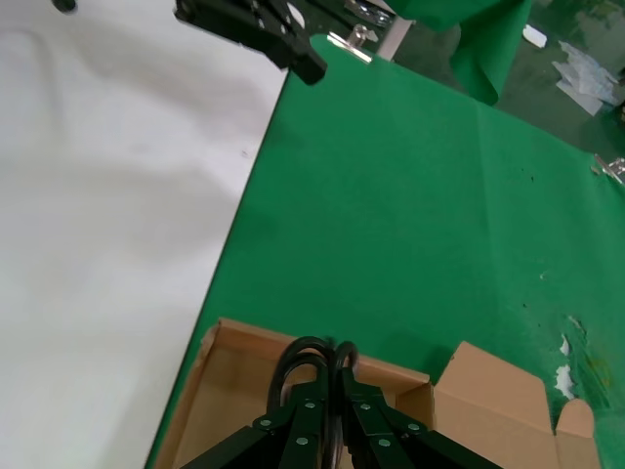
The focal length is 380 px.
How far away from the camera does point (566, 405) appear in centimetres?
37.9

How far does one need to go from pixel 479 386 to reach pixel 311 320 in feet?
0.511

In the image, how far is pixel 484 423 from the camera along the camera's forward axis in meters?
0.315

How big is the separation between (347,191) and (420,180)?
0.108 metres

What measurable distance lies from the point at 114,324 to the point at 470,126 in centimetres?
52.9

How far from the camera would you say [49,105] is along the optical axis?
1.162 ft

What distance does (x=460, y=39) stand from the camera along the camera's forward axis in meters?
1.196

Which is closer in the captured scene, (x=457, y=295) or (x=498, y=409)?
(x=498, y=409)

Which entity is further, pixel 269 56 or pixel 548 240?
pixel 548 240

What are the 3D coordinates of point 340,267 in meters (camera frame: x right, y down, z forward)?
(0.026, 0.030, 0.384)

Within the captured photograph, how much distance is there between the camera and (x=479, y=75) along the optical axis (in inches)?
45.78

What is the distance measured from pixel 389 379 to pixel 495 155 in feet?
1.297

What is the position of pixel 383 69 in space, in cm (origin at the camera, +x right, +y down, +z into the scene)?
(10.2, -24.7, 56.4)

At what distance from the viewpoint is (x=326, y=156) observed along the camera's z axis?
0.446 metres

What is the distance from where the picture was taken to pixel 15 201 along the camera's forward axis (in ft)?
1.001

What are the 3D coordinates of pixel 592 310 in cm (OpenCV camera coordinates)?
(34.4, 9.1, 46.9)

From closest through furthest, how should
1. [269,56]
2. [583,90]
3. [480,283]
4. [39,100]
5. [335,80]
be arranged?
[269,56]
[39,100]
[480,283]
[335,80]
[583,90]

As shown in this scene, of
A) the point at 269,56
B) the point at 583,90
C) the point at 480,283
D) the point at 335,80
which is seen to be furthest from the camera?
the point at 583,90

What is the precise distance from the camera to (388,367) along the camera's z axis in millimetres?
298

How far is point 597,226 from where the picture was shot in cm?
55.4

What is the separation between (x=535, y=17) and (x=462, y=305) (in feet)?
9.707

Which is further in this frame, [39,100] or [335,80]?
[335,80]

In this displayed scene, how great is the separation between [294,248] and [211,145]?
141 mm
